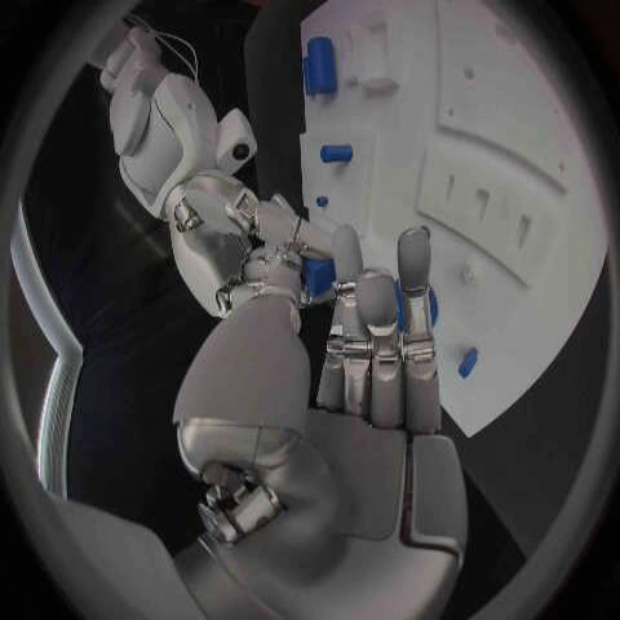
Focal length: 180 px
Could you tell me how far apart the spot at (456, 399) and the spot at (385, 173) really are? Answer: 22.4 cm.
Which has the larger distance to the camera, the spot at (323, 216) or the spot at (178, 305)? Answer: The spot at (178, 305).
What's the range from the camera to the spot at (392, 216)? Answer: 16.5 cm.
